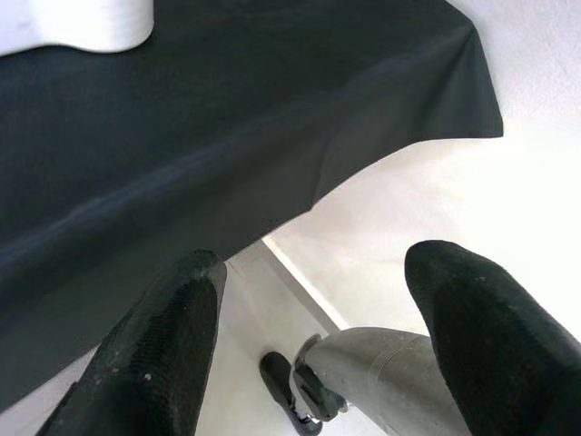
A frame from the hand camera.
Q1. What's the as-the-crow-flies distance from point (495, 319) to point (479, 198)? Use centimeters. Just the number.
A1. 38.4

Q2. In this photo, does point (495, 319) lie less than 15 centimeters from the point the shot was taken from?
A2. yes

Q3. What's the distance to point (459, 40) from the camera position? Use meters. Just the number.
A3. 0.301

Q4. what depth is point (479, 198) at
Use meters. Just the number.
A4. 0.409

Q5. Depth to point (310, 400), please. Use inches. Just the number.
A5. 17.8

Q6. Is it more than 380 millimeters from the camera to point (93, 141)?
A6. no

